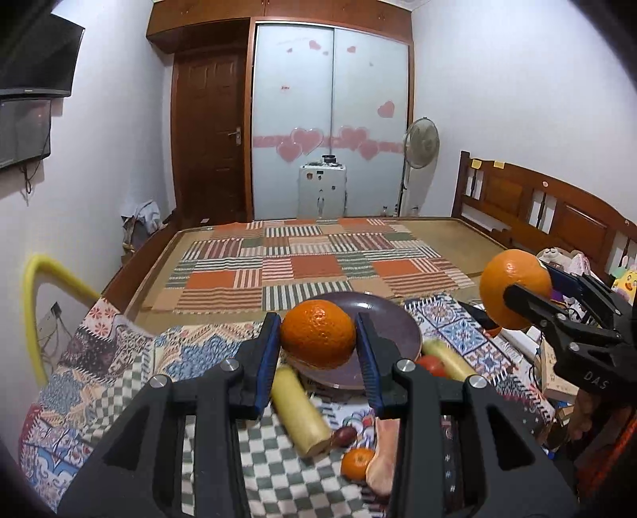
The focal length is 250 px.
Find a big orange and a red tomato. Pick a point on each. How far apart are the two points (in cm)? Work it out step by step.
Big orange: at (317, 331), depth ≈ 9.9 cm
Red tomato: at (436, 365), depth ≈ 23.2 cm
Gap across the image ≈ 16.0 cm
Depth gap = 23.2 - 9.9 = 13.3 cm
Straight-line distance = √(gap across the image² + depth gap²) = √(16.0² + 13.3²) = 20.8 cm
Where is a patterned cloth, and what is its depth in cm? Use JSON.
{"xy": [257, 265], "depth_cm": 91.5}
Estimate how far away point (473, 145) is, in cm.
134.8
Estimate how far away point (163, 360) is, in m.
0.274
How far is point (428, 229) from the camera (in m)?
1.363
